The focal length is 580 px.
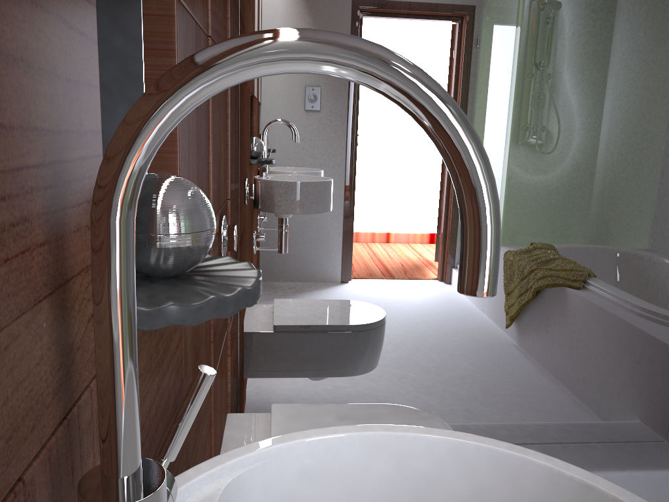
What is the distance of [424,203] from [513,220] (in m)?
0.28

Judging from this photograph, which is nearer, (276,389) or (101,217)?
(101,217)

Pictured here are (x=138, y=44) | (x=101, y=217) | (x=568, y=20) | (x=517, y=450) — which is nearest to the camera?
(x=101, y=217)

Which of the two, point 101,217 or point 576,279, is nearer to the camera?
point 101,217

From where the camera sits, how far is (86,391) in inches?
14.8

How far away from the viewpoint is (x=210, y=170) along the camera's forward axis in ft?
3.39

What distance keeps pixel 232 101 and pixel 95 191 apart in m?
1.20

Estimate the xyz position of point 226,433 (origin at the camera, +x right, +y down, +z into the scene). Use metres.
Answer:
(-0.26, 0.43, 1.37)

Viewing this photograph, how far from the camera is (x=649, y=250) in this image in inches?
71.3

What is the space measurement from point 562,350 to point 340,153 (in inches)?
37.4

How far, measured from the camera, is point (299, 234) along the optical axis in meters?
1.69

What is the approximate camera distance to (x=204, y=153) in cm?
97

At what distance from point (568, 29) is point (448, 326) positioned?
929 millimetres

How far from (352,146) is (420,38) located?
1.14ft

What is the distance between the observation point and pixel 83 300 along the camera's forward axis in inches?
14.5

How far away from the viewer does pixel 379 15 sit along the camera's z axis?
1.59 metres

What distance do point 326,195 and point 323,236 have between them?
121 mm

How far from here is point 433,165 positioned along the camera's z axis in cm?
169

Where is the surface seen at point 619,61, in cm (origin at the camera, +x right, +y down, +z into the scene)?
(82, -55, 168)

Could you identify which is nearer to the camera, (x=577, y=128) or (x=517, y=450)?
(x=517, y=450)

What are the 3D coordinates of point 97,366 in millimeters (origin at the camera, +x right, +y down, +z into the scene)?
(-109, 53, 266)

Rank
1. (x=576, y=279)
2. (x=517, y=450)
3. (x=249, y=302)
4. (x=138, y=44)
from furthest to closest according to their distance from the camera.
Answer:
(x=576, y=279), (x=138, y=44), (x=249, y=302), (x=517, y=450)

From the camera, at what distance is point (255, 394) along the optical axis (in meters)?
1.78
